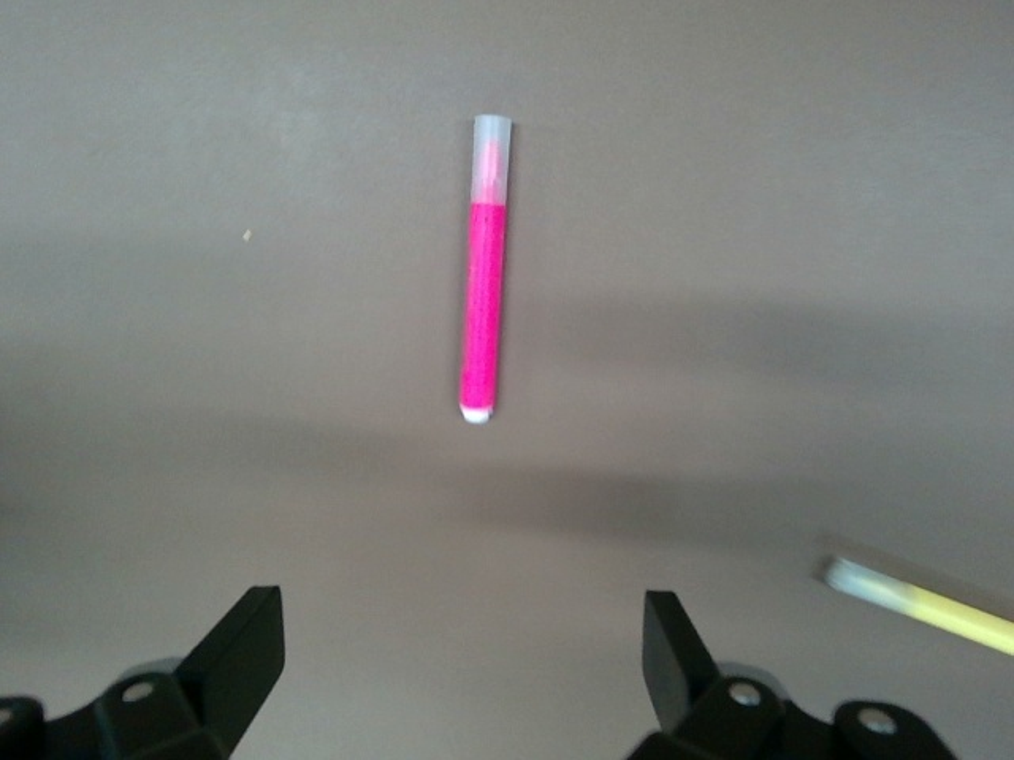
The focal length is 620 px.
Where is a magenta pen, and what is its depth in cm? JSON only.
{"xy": [491, 151], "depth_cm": 26.0}
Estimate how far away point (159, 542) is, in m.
0.326
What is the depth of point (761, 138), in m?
0.260
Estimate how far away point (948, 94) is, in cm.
25.1
